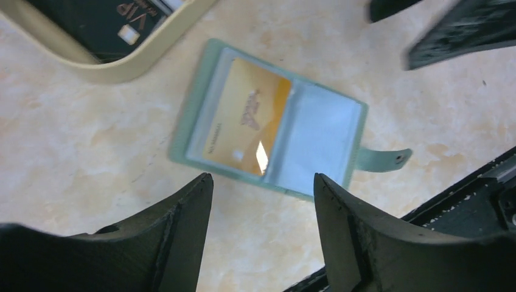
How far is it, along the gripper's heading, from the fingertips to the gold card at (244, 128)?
0.067 m

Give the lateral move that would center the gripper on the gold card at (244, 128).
left by 0.015 m

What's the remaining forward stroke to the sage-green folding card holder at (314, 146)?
0.067 m

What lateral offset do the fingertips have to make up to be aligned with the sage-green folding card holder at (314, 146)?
right by 0.045 m

